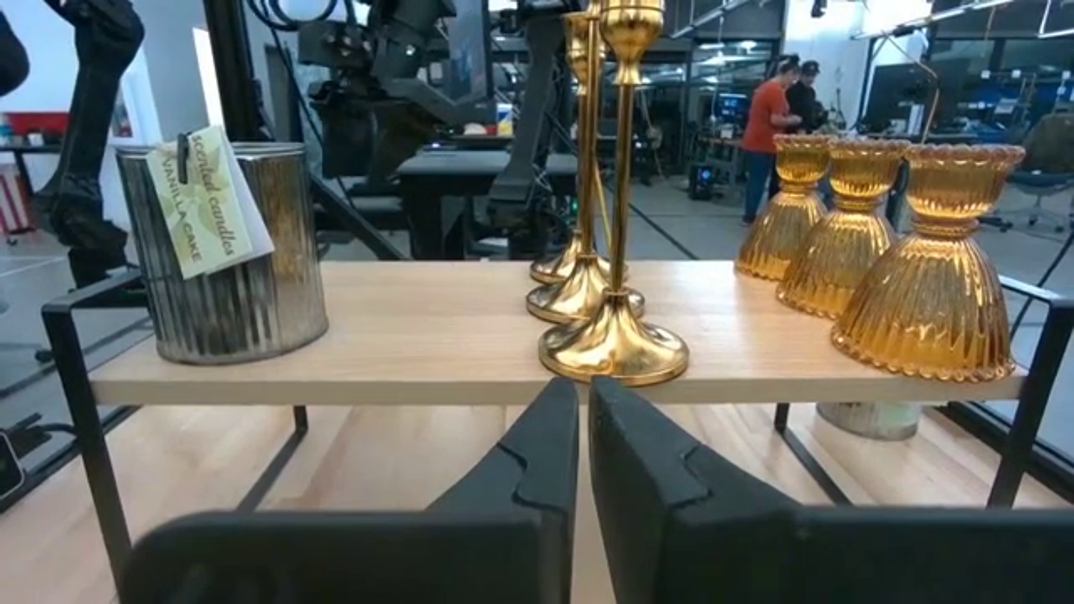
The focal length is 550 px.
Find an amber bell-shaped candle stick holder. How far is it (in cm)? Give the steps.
Location: (923, 321)
Edges: (922, 376), (931, 146)
Span in the image = √((931 − 922)² + (376 − 146)²) = 230 px
True span ≈ 9.7 cm
Depth = focal length × true span ÷ span in the image = 550 × 9.7 ÷ 230 = 23.2 cm
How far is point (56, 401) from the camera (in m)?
0.500
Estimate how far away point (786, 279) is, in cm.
32.6
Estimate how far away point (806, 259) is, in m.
0.313
